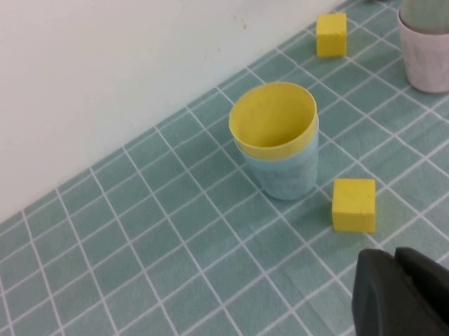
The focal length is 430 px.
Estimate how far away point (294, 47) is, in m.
0.570
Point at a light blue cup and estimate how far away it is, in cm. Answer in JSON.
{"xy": [287, 178], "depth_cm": 38.9}
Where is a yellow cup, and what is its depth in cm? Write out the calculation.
Pixel: (273, 119)
Opposite edges: (236, 140), (314, 101)
Size in the image = sqrt((314 - 236)**2 + (140 - 101)**2) = 87 px
Real size ~ 7.6 cm
Distance = focal length * real size / size in the image = 430 * 7.6 / 87 = 37.6 cm
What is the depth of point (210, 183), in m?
0.473
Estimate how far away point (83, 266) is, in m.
0.454
